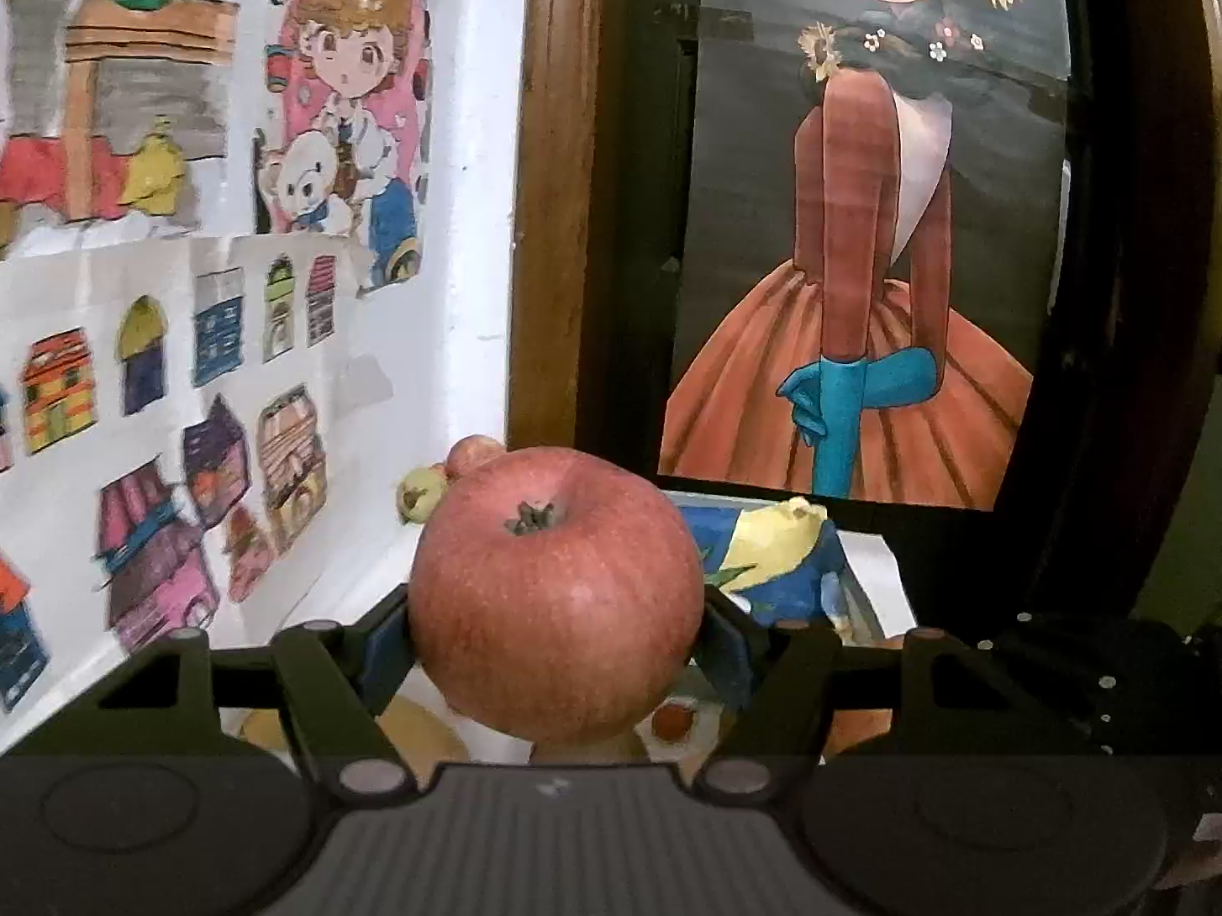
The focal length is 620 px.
Prompt: Not the length, the width: how wide is the red apple?
Response: ~5.9 centimeters

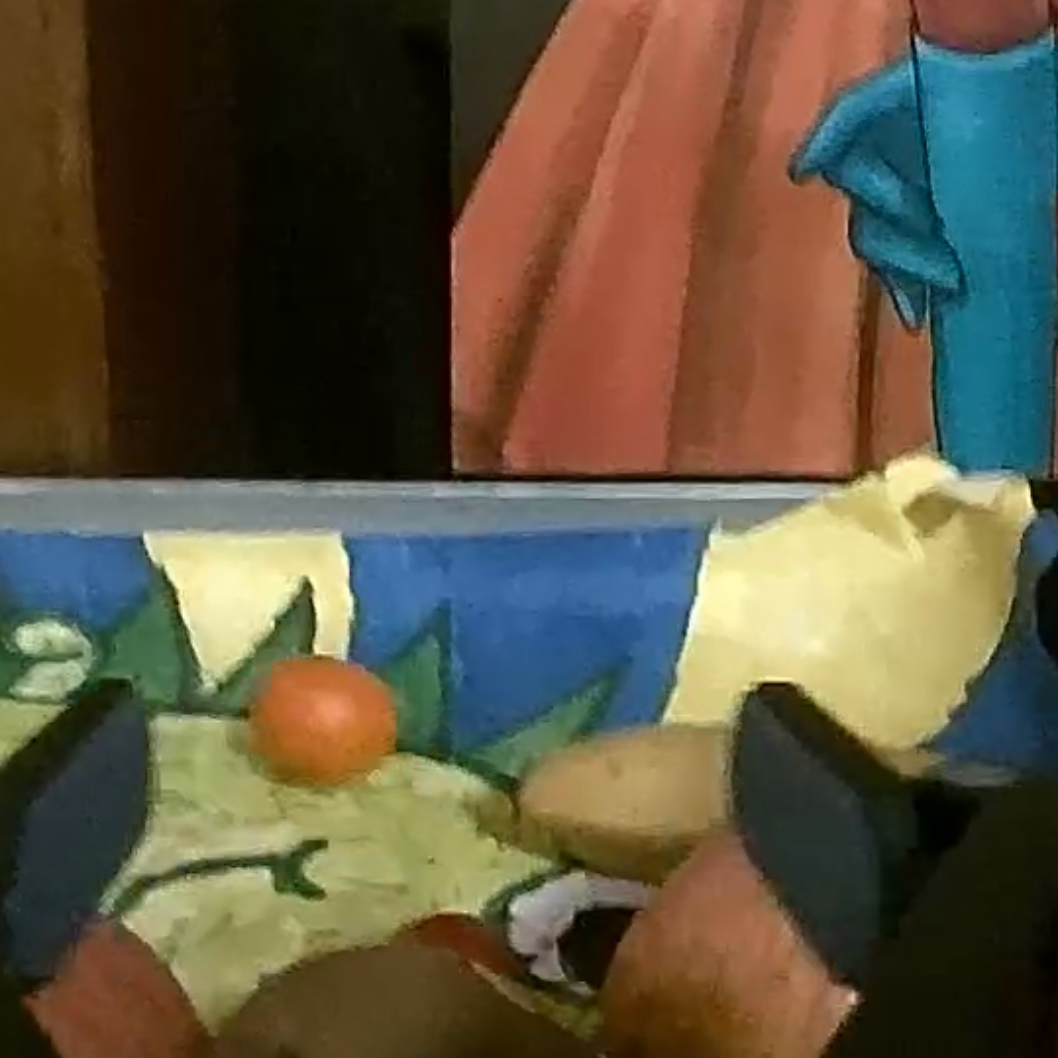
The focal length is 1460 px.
Prompt: Not the length, the width: how wide is the small round orange fruit?
Response: ~3.3 centimeters

